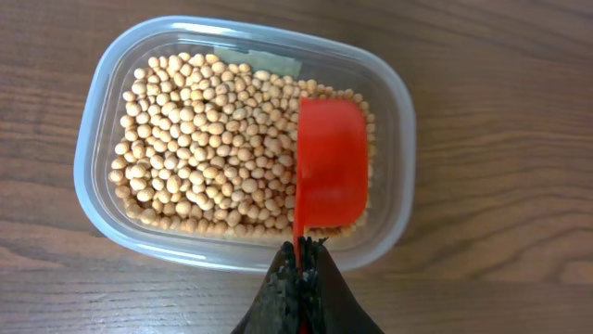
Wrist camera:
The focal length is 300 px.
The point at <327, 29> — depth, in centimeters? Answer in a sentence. It's about 24.1 cm away.
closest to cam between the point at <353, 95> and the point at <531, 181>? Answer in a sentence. The point at <353, 95> is closer to the camera.
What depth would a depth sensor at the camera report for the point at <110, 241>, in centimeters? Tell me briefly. Roughly 19.3 cm.
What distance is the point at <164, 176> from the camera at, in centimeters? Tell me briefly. Around 14.8 cm.
